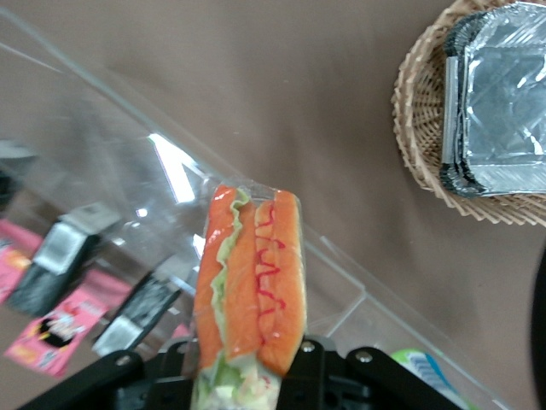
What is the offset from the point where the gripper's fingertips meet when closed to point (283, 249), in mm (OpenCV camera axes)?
(12, -37, -30)

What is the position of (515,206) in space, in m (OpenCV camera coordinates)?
(0.242, 0.001, 0.329)

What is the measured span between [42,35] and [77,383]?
0.359 m

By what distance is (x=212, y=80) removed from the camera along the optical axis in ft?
1.115

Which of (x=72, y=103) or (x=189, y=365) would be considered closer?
(x=189, y=365)

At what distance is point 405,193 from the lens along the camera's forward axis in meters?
0.379

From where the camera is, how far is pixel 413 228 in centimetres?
38.9

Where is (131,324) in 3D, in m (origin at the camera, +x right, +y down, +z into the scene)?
(-0.104, 0.085, 0.234)

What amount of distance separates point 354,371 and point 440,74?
1.133ft

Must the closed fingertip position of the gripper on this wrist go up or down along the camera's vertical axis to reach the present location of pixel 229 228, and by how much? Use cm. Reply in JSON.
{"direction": "up", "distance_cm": 4.4}

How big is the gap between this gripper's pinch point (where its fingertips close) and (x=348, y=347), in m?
0.125

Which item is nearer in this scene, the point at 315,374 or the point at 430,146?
the point at 315,374

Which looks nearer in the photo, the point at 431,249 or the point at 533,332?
the point at 533,332

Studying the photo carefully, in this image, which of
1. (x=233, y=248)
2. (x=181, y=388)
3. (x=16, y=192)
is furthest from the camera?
(x=16, y=192)

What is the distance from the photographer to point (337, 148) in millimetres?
363

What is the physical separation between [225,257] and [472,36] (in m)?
0.285

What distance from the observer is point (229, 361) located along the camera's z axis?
0.099 metres

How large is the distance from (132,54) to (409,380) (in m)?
0.362

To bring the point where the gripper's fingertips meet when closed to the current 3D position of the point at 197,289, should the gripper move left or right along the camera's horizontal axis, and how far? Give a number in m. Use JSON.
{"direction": "left", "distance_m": 0.019}

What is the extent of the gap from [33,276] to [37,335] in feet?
0.431

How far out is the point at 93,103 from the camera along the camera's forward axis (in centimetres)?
33.5

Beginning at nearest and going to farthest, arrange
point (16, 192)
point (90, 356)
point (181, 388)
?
point (181, 388) → point (16, 192) → point (90, 356)

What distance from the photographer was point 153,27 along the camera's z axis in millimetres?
326

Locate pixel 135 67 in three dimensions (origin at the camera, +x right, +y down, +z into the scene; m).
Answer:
(-0.144, -0.141, 0.332)

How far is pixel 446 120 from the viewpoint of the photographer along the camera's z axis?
29.9 cm

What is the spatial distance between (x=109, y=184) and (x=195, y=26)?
0.188 m

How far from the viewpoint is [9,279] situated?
0.299 meters
